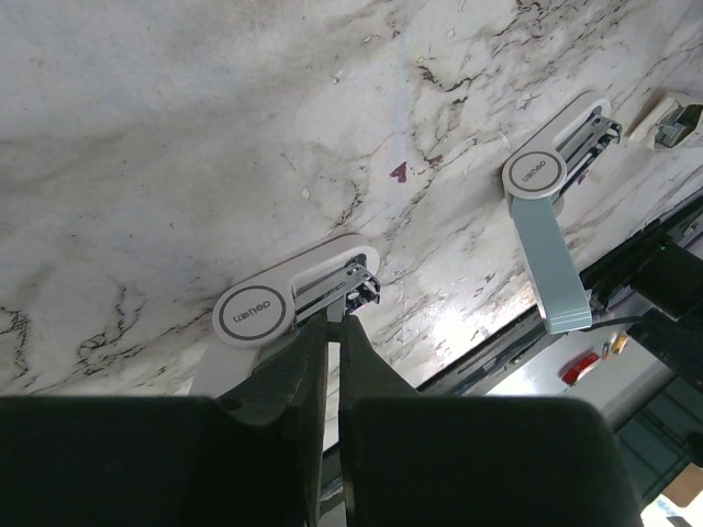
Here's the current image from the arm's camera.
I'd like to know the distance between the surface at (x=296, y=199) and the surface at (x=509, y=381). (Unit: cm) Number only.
44.0

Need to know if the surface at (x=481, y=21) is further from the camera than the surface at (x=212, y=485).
Yes

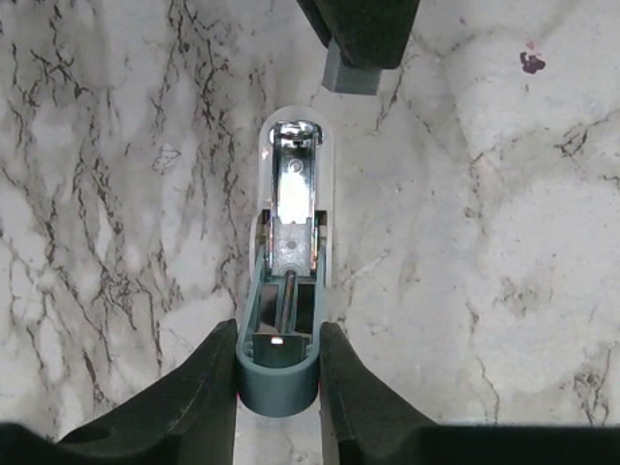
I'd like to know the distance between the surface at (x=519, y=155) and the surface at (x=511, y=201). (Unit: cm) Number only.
1.7

